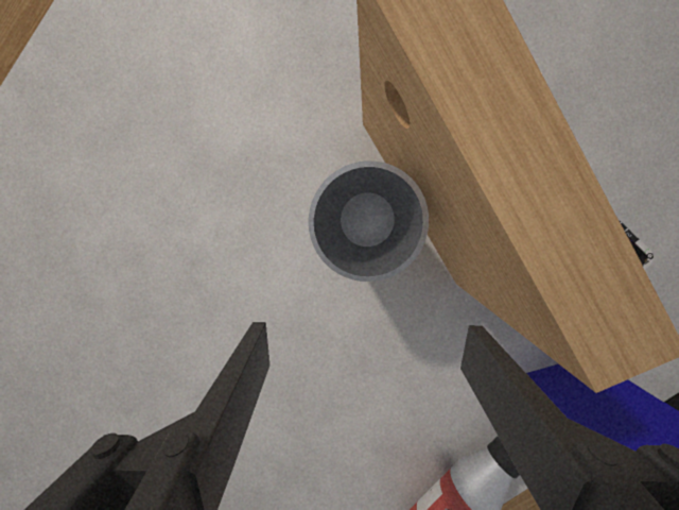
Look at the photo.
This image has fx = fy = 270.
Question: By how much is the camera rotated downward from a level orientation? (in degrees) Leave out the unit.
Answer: 80

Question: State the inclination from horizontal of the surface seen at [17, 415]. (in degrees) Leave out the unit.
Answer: 0

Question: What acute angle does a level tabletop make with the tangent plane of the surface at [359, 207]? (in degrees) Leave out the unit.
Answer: 0

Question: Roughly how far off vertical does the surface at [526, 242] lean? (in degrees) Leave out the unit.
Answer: 90

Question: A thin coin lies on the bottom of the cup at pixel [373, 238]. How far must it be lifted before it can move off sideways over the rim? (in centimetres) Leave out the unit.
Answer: 9.8

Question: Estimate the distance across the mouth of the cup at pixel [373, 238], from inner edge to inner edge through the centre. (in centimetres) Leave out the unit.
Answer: 6.4

